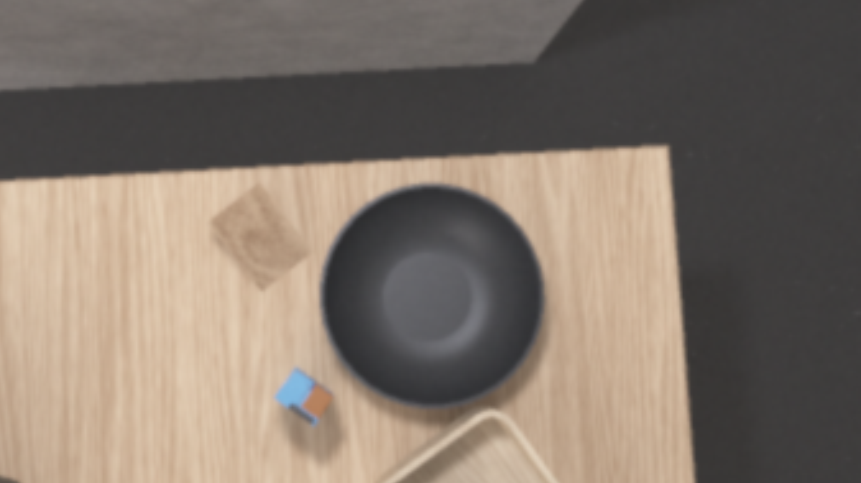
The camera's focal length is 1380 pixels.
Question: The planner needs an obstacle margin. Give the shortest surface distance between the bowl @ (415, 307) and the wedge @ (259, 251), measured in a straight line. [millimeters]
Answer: 32 mm.

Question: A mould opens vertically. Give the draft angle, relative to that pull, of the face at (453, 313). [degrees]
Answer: 90°.

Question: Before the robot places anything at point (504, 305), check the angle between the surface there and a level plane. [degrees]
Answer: 39°.

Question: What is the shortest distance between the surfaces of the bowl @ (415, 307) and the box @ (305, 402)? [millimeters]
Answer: 19 mm.

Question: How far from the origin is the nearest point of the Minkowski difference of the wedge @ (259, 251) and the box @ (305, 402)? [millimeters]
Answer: 60 mm.

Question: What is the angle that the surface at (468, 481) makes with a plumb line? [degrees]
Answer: 90°.

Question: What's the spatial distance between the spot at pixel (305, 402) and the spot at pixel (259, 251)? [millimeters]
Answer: 135 mm.

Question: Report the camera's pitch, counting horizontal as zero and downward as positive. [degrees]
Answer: 84°.

